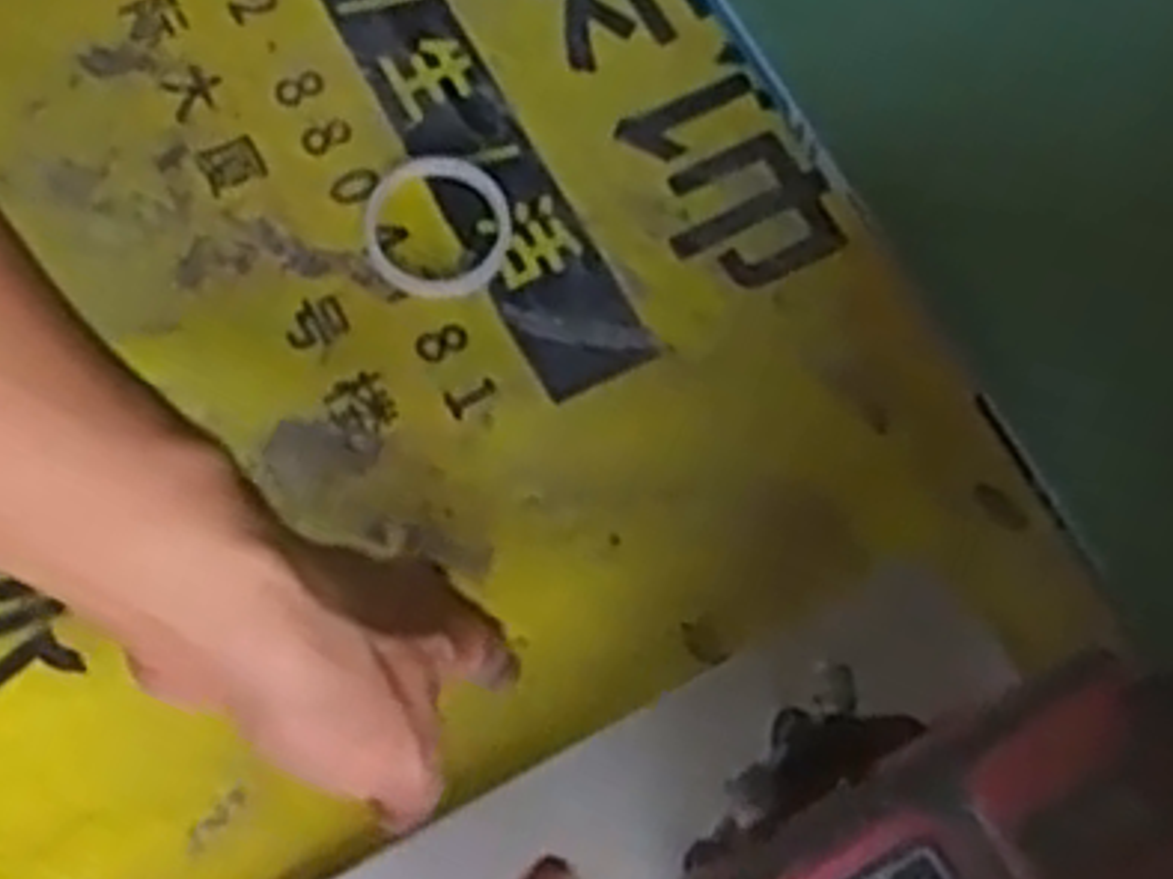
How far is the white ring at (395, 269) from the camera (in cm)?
69.2
